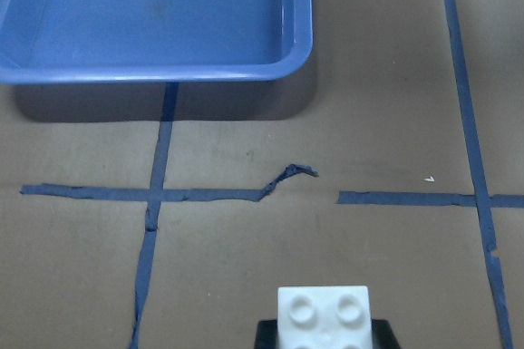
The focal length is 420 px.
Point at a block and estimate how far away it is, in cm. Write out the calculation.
Position in the image: (325, 339)
Opposite edges: (278, 336), (371, 336)
Span in pixels = 371 - 278 = 93 px
Real span ≈ 3.1 cm
Distance from the camera = focal length * real span / span in pixels = 420 * 3.1 / 93 = 14.0 cm
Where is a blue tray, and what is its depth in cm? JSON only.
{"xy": [71, 28], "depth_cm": 37.3}
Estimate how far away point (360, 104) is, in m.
0.34
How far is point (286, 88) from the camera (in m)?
0.35
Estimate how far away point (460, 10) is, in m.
0.38
